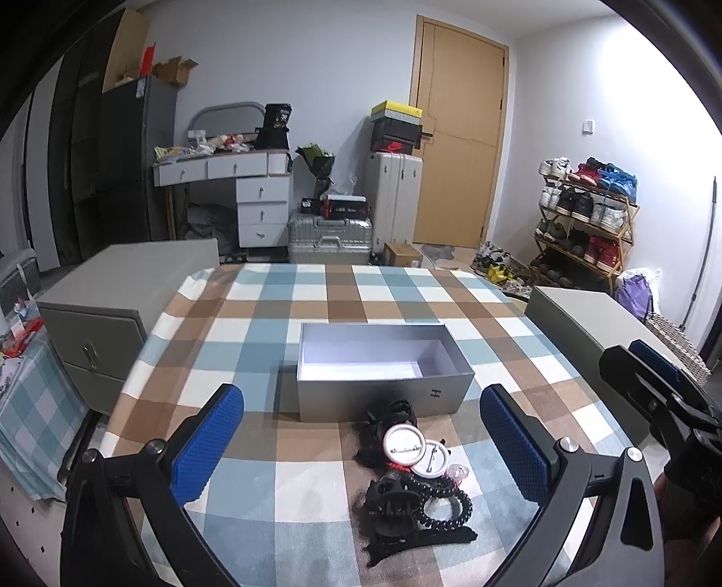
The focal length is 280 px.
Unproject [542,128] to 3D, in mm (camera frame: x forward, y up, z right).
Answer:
(1503, 1428, 1436)

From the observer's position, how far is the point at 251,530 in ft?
0.532

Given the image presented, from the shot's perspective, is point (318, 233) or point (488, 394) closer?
point (488, 394)

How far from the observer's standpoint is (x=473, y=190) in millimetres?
2198

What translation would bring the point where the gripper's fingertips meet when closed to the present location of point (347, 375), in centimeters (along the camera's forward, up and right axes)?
(21.1, -4.9, -1.7)

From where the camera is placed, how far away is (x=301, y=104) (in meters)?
1.635

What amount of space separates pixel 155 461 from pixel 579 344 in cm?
58.7

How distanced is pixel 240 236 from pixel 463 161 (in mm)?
1898

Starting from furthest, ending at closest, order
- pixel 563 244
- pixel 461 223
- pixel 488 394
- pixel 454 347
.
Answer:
pixel 461 223 > pixel 563 244 > pixel 454 347 > pixel 488 394

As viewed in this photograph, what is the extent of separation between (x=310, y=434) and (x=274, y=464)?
52 millimetres

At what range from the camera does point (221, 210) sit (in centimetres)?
178.7

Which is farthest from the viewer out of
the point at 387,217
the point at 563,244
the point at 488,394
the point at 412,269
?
the point at 387,217

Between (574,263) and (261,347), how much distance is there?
178.9cm

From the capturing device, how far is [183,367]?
0.313m

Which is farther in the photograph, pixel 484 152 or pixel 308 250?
pixel 484 152

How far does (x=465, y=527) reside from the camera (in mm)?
176

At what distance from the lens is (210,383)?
0.302 metres

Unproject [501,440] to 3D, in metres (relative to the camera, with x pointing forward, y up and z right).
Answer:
(0.083, -0.047, 0.051)

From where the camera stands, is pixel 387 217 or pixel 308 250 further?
pixel 387 217

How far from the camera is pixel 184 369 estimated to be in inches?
12.28

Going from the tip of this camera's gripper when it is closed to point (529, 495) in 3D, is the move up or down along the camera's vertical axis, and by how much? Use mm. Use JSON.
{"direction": "down", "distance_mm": 21}

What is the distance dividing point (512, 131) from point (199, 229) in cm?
274.7

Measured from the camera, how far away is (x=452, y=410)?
0.977 ft

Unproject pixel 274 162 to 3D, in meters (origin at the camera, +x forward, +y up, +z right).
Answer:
(1.483, 0.899, -0.538)

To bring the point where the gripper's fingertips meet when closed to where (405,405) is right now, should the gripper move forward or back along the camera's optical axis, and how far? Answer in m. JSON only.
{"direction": "forward", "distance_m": 0.122}

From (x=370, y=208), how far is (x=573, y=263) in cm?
137.9

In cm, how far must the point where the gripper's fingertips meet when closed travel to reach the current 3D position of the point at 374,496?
12.6
